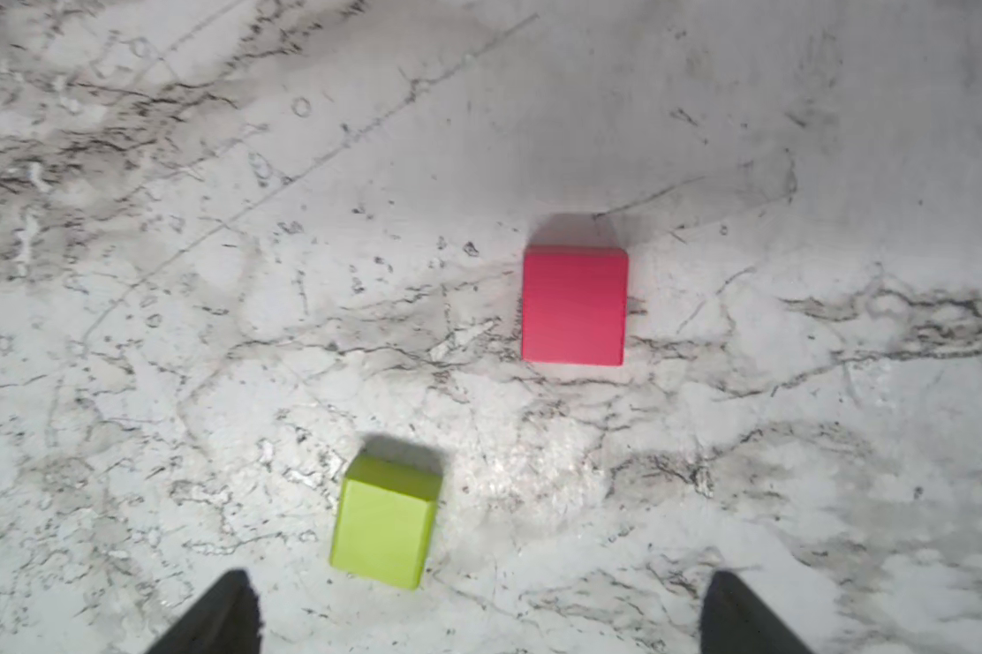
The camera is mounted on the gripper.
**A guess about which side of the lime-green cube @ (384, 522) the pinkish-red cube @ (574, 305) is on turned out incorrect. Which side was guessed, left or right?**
left

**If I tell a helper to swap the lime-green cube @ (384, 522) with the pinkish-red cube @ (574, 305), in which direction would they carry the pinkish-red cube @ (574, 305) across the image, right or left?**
left

